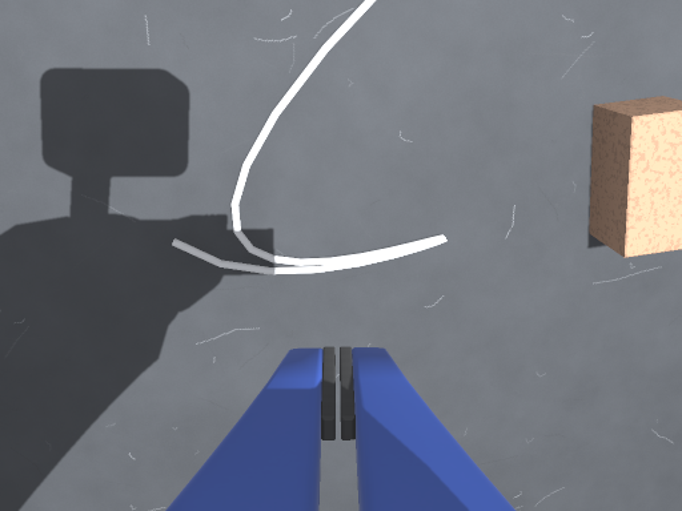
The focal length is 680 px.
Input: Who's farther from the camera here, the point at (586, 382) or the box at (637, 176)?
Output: point at (586, 382)
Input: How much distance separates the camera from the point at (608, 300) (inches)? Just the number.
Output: 17.5
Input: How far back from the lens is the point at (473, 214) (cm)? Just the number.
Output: 41.1
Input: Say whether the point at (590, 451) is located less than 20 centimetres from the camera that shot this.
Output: No
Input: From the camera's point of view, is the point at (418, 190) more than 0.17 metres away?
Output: Yes
